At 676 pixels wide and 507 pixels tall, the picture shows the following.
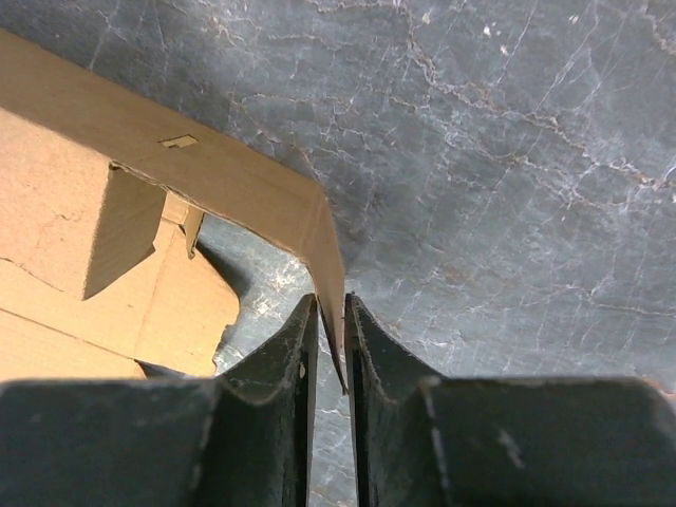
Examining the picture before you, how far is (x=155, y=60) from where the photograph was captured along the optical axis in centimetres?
17.7

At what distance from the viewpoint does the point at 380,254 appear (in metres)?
0.21

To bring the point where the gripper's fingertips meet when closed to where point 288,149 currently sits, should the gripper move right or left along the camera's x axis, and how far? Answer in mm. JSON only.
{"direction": "left", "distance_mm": 19}

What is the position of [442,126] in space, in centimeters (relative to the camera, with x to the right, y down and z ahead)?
(4.7, -5.7, 18.3)

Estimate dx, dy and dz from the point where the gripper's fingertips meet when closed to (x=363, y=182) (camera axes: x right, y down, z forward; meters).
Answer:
(0.015, -0.052, 0.045)

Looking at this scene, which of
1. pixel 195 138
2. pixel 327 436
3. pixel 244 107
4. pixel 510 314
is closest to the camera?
pixel 195 138

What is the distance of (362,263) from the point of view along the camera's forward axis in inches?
8.25

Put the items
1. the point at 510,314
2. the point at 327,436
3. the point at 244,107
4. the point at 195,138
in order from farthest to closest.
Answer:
the point at 327,436 > the point at 510,314 > the point at 244,107 > the point at 195,138

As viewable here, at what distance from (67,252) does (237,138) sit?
0.308ft

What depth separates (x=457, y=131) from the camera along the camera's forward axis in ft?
0.60

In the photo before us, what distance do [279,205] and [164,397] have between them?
115 mm

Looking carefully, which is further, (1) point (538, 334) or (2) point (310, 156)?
(1) point (538, 334)

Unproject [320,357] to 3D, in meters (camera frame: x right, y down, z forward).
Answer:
(-0.009, 0.058, 0.232)

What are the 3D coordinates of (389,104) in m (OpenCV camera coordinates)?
(0.023, -0.066, 0.181)

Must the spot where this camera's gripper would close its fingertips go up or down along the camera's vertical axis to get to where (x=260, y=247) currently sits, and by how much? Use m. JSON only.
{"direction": "up", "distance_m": 0.021}

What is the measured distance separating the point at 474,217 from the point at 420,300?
0.05 m

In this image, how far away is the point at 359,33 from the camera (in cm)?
17.0

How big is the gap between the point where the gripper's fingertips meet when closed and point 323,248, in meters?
0.02

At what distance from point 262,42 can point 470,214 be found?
0.398 ft

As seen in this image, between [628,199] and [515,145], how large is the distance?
0.204ft

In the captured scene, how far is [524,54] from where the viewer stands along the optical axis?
0.17 metres

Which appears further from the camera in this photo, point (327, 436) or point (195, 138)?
point (327, 436)

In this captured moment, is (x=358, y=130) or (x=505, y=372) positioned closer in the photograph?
(x=358, y=130)

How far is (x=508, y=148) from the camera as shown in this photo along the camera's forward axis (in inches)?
7.32

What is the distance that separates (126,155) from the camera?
11.2 cm

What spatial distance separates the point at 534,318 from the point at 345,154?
13.2cm

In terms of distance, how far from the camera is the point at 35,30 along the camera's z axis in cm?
17.4
